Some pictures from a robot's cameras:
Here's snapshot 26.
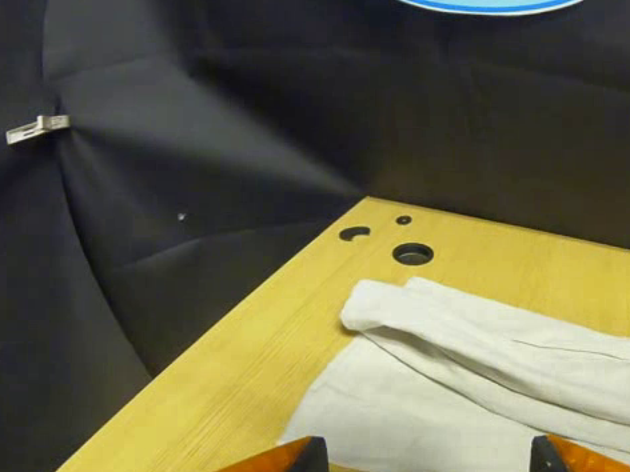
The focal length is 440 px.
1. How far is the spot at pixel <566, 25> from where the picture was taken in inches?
13
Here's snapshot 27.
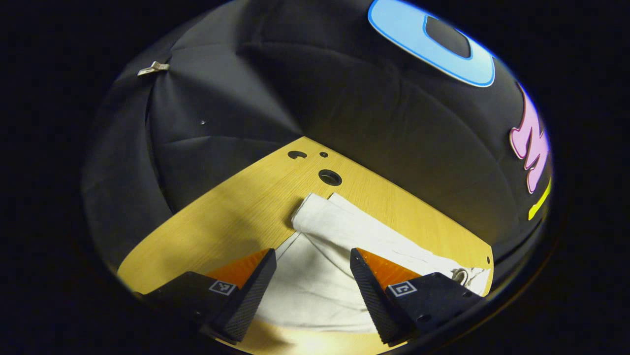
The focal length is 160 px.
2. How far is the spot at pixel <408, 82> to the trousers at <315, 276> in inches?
15
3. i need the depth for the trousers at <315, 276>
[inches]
6
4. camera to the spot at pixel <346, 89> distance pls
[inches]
11
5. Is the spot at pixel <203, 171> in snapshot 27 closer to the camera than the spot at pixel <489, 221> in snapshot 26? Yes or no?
yes
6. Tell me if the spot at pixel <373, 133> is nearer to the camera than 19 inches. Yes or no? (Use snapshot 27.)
yes
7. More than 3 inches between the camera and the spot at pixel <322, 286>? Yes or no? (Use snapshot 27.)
yes
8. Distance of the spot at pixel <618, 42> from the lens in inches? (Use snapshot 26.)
12
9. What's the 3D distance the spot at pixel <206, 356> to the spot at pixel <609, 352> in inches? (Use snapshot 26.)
16
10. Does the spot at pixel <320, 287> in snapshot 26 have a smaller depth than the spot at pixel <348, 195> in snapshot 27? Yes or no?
no
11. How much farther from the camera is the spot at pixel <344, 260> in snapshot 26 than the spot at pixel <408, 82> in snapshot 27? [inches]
14
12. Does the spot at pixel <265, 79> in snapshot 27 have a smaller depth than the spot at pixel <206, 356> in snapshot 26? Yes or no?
yes
